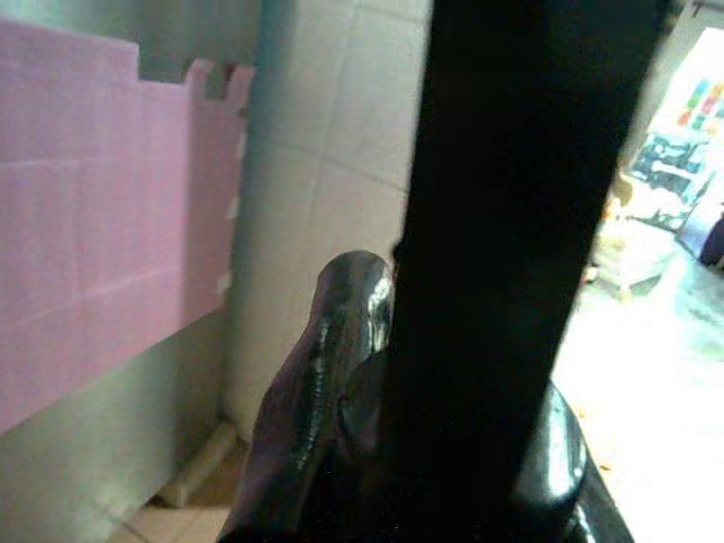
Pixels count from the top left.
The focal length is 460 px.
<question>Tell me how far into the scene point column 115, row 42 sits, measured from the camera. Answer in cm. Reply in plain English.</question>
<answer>44.1 cm from the camera.</answer>
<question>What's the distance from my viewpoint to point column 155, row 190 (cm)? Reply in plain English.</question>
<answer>Roughly 56.0 cm.</answer>
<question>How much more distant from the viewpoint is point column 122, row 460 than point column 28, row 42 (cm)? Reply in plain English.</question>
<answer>Around 37.1 cm deeper.</answer>
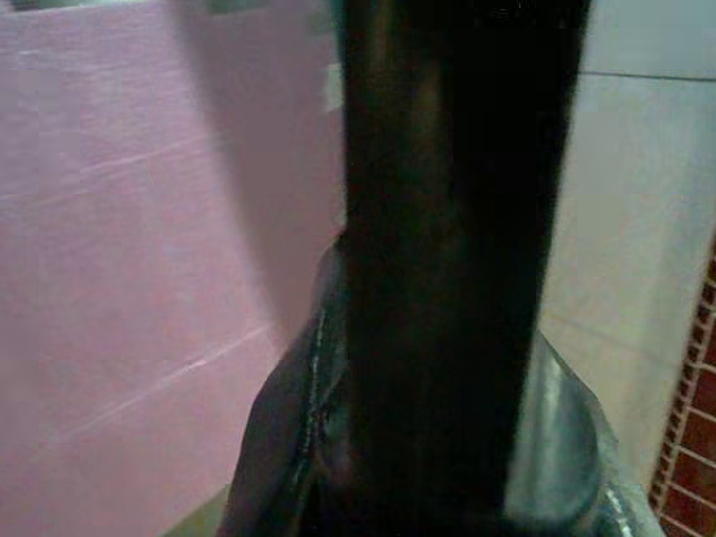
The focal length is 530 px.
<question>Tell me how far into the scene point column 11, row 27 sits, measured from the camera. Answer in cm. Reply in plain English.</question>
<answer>27.5 cm from the camera.</answer>
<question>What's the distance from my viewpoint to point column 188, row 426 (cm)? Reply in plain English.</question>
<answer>Roughly 41.9 cm.</answer>
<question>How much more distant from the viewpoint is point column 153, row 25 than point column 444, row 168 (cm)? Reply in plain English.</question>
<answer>Around 27.1 cm deeper.</answer>
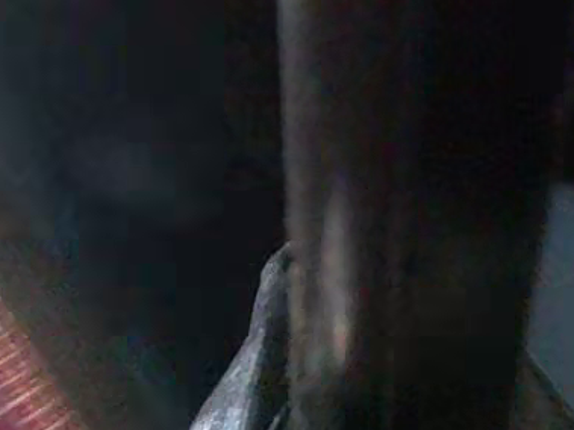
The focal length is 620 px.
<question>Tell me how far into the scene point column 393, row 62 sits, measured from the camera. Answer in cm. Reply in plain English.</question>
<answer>5.4 cm from the camera.</answer>
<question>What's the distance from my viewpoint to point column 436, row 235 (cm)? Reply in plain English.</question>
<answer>Roughly 5.5 cm.</answer>
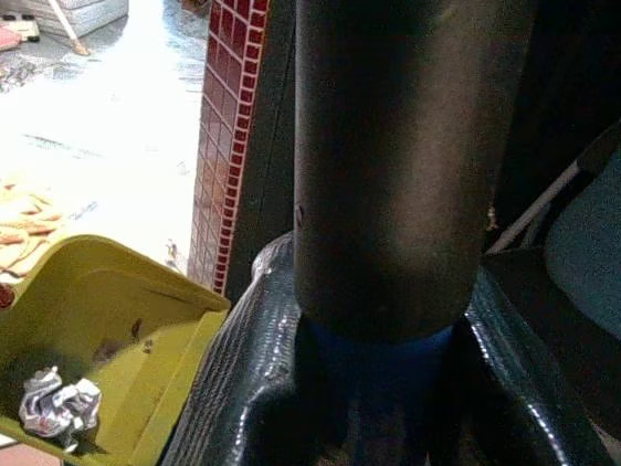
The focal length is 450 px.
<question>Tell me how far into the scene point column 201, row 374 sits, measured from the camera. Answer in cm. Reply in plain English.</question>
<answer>6.2 cm from the camera.</answer>
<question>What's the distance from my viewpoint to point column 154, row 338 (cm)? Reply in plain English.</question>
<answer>Roughly 66.1 cm.</answer>
